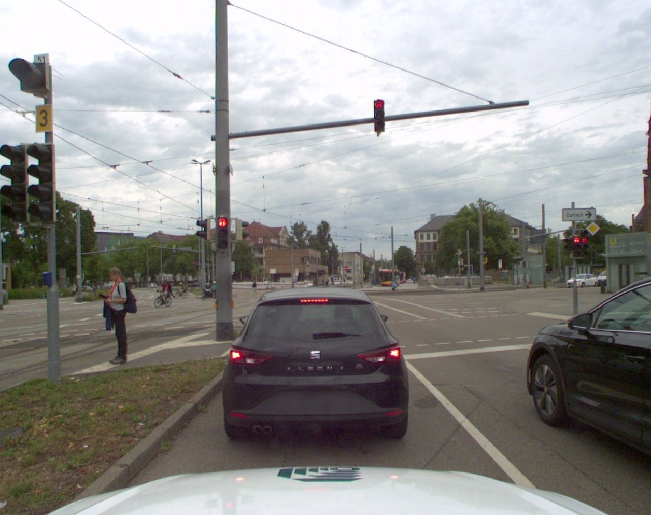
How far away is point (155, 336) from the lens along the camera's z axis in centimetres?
1514

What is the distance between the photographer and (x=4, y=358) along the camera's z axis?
11.3 meters

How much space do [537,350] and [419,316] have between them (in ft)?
51.9

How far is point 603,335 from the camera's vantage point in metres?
4.33

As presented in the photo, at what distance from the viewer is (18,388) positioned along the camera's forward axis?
6.88 m

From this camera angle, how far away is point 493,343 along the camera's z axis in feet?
39.6

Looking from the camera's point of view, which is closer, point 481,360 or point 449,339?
point 481,360

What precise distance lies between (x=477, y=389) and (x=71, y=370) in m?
6.94

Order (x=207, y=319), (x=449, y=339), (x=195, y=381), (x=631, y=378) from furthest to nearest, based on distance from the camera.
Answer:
(x=207, y=319) → (x=449, y=339) → (x=195, y=381) → (x=631, y=378)

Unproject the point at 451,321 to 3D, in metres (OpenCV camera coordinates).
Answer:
(4.73, 2.40, 19.01)

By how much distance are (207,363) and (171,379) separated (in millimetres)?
1456

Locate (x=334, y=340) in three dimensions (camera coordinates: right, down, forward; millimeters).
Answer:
(67, 718, 4325)

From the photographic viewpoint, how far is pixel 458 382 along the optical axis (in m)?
7.39

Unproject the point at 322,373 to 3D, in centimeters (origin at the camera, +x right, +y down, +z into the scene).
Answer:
(-4, 98, 424)

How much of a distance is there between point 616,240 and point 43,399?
39.5 meters

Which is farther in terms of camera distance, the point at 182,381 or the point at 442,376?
the point at 442,376

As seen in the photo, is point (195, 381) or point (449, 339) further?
point (449, 339)

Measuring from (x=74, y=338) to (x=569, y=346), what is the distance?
1451 cm

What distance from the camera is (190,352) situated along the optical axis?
10740 millimetres

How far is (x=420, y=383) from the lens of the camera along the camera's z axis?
24.1ft

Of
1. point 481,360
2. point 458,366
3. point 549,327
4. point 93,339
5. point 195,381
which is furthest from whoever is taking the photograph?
point 93,339

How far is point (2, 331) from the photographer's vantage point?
18462 millimetres

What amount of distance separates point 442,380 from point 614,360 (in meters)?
3.63
